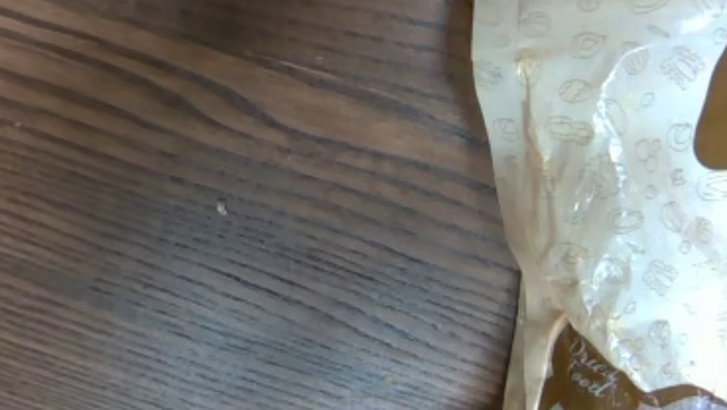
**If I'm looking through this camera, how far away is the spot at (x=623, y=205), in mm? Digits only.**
128

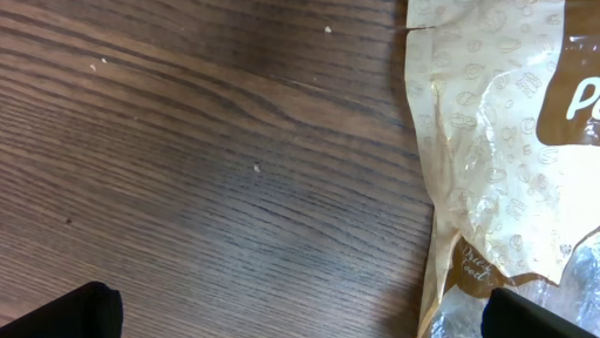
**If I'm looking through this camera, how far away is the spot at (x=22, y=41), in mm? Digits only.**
158

